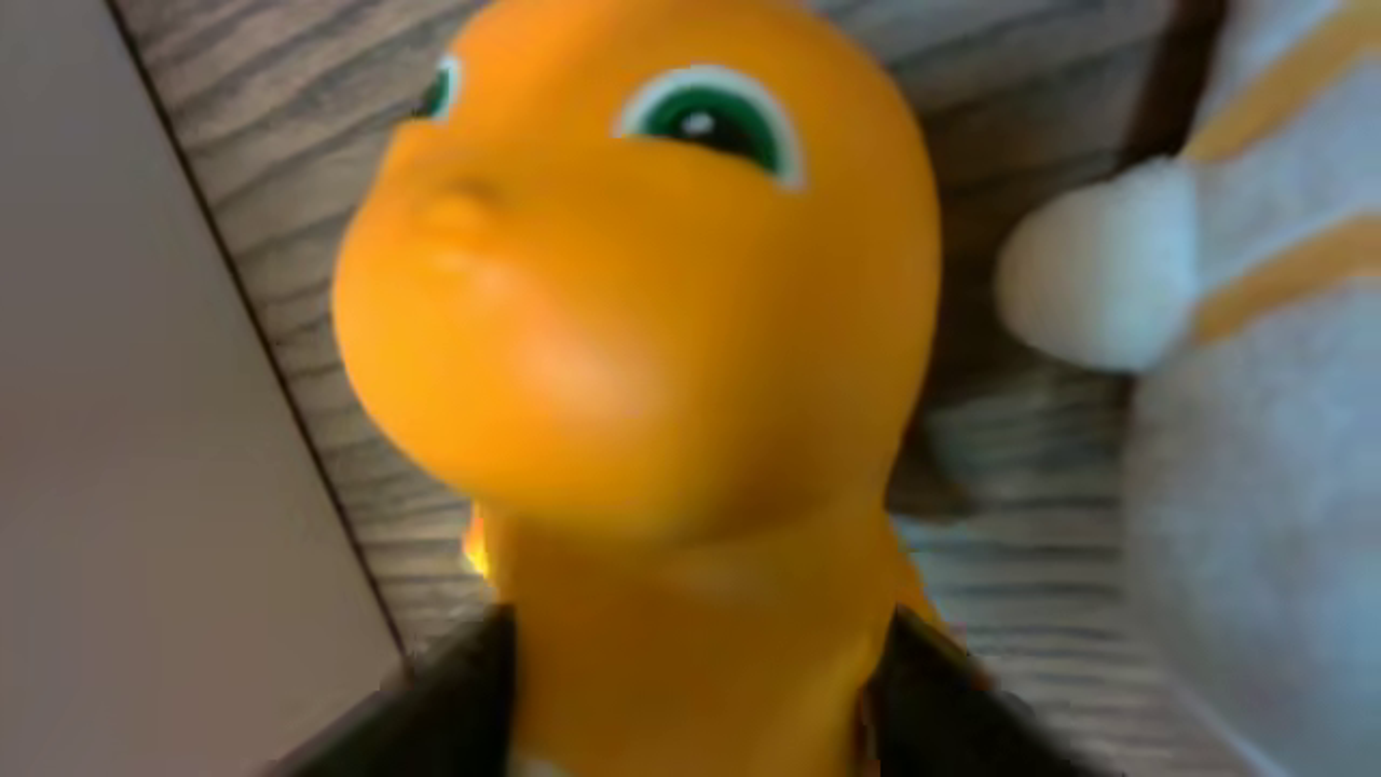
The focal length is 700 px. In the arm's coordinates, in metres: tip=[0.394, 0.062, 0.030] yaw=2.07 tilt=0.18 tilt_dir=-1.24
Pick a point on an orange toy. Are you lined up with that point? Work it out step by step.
Orange toy: pixel (646, 281)
Spot straight below the gripper: (682, 642)
Error right in the picture ~ -0.001 m
Error up in the picture ~ 0.053 m
Picture right, in the arm's axes = (cos(yaw), sin(yaw)) = (cos(2.07), sin(2.07)) = (-0.479, 0.878)
Picture up, in the arm's axes = (-sin(yaw), cos(yaw)) = (-0.878, -0.479)
Move = error right * picture right + error up * picture up = -0.001 * (-0.479, 0.878) + 0.053 * (-0.878, -0.479) = (-0.046, -0.026) m
Goal = tip + move = (0.394, 0.062) + (-0.046, -0.026) = (0.348, 0.036) m
Length of the move = sqrt((-0.046)**2 + (-0.026)**2) = 0.053 m
Lined up (within 0.02 m)? 0.053 >= 0.02, so no
